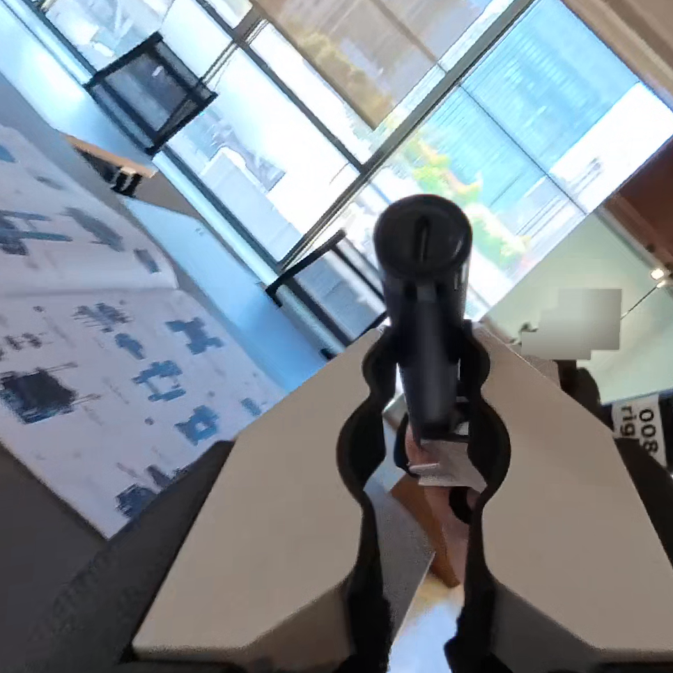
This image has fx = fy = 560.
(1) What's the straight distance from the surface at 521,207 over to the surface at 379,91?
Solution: 1.14 metres
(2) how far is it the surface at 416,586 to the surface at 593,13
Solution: 3.54 metres
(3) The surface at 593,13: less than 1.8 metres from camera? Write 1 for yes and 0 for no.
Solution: 0
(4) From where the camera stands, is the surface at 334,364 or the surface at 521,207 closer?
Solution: the surface at 334,364
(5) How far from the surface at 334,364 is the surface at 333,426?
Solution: 0.02 metres
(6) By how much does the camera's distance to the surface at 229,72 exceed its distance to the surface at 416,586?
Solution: 3.55 metres
